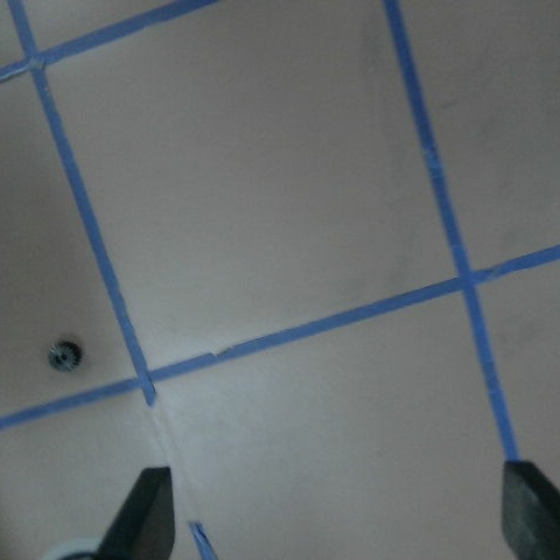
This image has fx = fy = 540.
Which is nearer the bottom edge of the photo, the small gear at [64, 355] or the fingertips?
The fingertips.

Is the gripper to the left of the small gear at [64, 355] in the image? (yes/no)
No.

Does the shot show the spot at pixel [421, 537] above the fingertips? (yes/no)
No.

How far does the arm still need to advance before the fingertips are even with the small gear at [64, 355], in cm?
24.2

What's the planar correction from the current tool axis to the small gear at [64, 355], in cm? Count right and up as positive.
-18.3, -2.5

